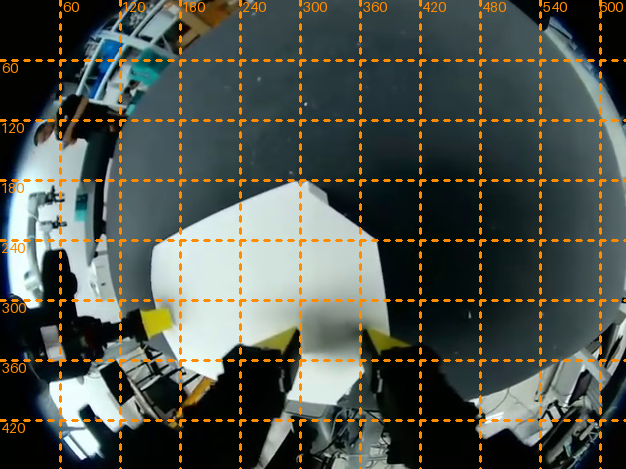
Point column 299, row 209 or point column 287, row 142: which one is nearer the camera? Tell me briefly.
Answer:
point column 299, row 209
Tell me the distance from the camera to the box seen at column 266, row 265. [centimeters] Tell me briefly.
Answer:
It's 12.6 cm away.
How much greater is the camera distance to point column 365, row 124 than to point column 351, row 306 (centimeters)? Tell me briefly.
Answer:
Something like 3.5 cm.
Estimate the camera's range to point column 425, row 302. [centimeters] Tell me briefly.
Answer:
I'd say 12.9 cm.
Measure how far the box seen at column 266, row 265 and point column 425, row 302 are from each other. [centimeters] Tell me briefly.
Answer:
Close to 11.4 cm.
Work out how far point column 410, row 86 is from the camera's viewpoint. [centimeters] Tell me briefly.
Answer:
About 12.6 cm.
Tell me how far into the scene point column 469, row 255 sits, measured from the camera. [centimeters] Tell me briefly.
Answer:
The depth is 11.6 cm.
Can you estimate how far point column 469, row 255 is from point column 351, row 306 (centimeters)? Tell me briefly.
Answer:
Close to 9.5 cm.
